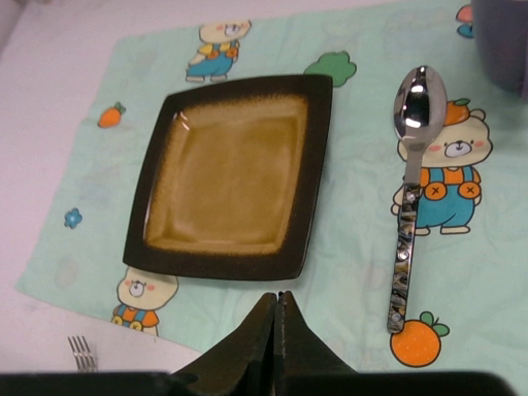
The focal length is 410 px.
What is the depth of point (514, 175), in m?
0.295
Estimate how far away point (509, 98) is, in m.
0.314
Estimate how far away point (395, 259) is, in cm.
30.9
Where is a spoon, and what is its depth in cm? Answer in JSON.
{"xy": [420, 103], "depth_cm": 32.0}
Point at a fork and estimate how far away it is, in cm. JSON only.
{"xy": [86, 361], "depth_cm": 40.4}
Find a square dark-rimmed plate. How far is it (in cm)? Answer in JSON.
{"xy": [227, 189], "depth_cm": 39.0}
